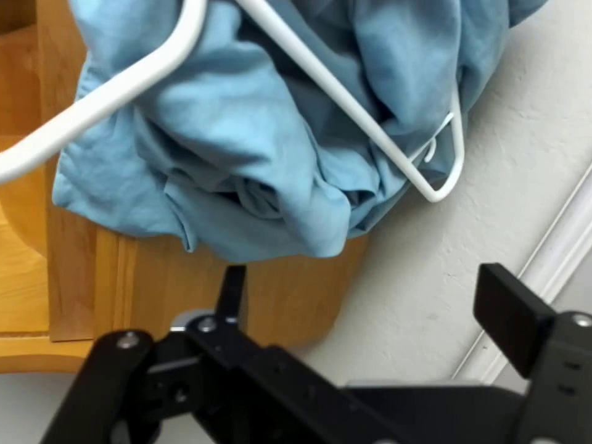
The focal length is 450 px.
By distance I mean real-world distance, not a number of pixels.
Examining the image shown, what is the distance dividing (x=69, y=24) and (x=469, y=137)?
281 millimetres

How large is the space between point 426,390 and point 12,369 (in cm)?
32.6

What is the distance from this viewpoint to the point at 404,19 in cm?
20.7

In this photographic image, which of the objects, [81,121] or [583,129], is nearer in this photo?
[81,121]

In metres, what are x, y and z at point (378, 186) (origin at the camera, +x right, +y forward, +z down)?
(0.046, 0.253, -0.020)

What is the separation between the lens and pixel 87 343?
334mm

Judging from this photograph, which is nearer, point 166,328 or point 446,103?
point 446,103

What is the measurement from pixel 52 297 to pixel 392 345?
304 millimetres

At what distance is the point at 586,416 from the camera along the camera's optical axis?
7.8 centimetres

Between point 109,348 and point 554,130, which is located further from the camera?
point 554,130

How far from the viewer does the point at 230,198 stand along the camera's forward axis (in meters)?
0.241

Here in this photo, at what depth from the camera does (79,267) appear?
299 millimetres

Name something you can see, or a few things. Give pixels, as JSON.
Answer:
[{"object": "white hanger", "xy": [340, 92]}]

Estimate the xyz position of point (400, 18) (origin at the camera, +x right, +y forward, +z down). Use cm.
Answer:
(4.7, 20.6, -9.2)

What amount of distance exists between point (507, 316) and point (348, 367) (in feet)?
1.231

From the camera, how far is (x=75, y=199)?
0.239 metres

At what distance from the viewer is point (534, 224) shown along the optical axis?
1.078 feet

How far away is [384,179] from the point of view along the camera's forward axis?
0.258m
